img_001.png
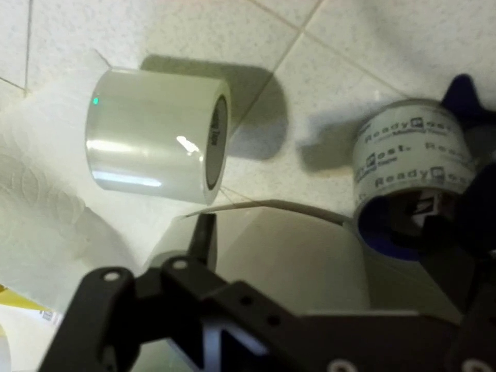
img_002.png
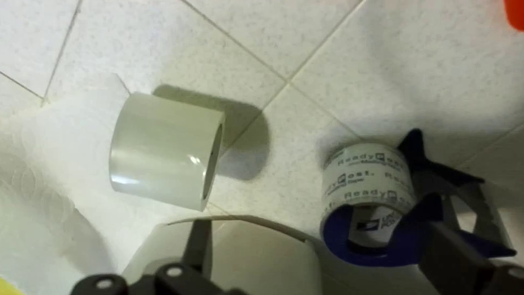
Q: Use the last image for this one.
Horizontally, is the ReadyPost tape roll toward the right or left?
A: Right.
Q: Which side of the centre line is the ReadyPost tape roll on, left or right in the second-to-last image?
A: Left.
